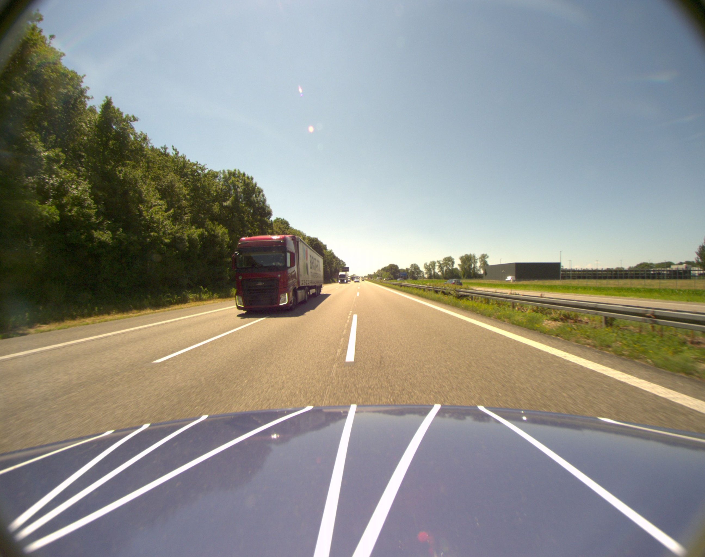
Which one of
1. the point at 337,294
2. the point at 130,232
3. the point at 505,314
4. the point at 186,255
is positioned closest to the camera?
the point at 505,314

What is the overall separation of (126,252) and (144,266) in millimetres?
3132

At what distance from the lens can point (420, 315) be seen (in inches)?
404

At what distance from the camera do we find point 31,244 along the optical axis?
413 inches

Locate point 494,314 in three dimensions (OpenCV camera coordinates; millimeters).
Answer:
(5571, 1306, 9843)

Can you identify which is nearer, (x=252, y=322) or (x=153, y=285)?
(x=252, y=322)

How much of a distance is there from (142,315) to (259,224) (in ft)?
90.8

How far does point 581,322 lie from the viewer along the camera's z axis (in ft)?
26.9

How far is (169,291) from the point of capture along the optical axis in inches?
758

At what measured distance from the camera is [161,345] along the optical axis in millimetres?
6630

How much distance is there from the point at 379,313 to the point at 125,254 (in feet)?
57.5

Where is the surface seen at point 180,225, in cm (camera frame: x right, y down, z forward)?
(-1395, -449, 1994)

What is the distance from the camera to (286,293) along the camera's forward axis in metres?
11.4

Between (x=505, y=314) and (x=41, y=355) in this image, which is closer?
(x=41, y=355)

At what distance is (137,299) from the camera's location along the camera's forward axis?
15857 millimetres

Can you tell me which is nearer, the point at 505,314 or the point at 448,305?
the point at 505,314

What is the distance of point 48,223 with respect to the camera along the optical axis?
12.2 m

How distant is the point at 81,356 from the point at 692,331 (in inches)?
501

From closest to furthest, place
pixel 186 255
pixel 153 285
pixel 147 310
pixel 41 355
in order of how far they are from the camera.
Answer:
pixel 41 355 < pixel 147 310 < pixel 153 285 < pixel 186 255

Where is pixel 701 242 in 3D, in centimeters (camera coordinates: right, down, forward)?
(6148, -690, 4378)

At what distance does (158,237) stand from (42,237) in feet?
16.8

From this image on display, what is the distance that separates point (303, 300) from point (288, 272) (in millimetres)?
3908

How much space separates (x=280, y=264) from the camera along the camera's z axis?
40.4 feet
